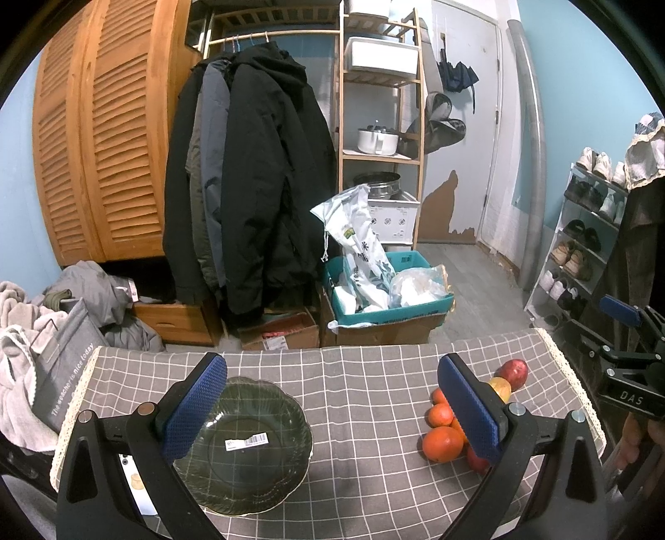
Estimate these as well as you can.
Question: What's the distance from my viewpoint to the spot at pixel (264,242), in mm? Just the number.
Answer: 647

Question: What distance separates the spot at pixel (429,482) from the camera, in mm? Just the number.
Answer: 278

Question: Distance to the spot at pixel (125,168) exceeds distance to the spot at pixel (321,377) by how much, in mm? Just the number.
Answer: 88

